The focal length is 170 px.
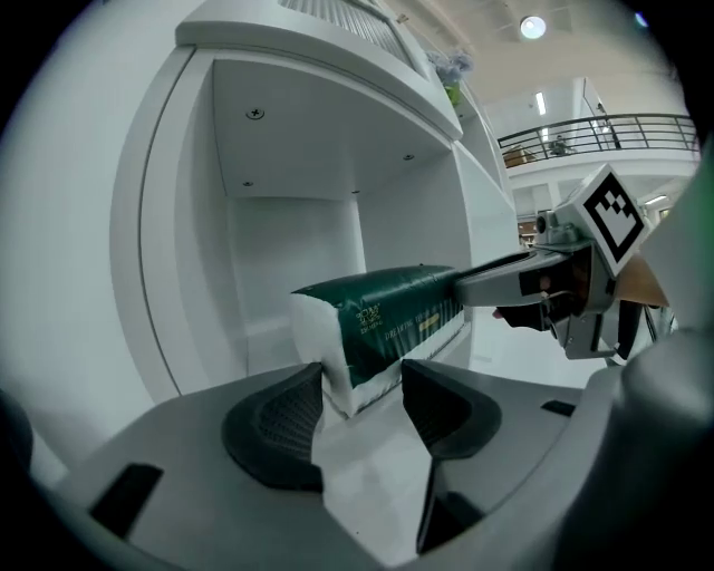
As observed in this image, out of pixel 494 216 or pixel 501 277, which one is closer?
pixel 501 277

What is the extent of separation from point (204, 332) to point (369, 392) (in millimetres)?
96

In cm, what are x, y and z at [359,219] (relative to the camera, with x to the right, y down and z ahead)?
(0.2, -14.0, 35.4)

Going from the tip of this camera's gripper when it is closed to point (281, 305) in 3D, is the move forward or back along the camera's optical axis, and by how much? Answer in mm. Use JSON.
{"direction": "forward", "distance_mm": 185}

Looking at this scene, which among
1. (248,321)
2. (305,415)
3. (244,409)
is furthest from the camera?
(248,321)

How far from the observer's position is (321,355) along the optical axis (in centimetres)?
9.2

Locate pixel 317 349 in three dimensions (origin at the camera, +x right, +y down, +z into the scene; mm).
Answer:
(-24, 39, 94)

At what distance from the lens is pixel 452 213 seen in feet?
0.653

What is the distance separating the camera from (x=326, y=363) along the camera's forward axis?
0.091 metres

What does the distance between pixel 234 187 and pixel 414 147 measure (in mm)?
249

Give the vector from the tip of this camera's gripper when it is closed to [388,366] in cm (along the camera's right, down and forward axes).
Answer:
(1.3, 0.6, 0.1)

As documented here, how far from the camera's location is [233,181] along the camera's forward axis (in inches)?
6.80

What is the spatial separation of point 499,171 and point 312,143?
1.925 ft

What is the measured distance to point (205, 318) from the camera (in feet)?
0.231

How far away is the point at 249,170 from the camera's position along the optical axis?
162 mm

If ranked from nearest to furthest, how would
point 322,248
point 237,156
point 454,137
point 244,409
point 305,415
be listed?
1. point 244,409
2. point 305,415
3. point 237,156
4. point 454,137
5. point 322,248

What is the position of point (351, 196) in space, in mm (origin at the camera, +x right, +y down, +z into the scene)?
(-14, -175, 319)

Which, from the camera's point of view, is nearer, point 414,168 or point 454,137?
point 454,137

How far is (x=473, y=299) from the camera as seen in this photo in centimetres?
12.7

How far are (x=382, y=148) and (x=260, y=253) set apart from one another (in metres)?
0.247

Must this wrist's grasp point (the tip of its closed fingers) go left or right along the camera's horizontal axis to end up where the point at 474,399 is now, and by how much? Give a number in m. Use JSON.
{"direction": "right", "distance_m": 0.031}

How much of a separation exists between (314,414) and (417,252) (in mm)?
247

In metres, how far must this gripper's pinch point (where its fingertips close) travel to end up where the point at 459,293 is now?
0.096

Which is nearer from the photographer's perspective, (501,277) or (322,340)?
(322,340)

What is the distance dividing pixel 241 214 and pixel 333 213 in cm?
17.8

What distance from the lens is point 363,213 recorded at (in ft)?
1.119

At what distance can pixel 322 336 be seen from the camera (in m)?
0.085
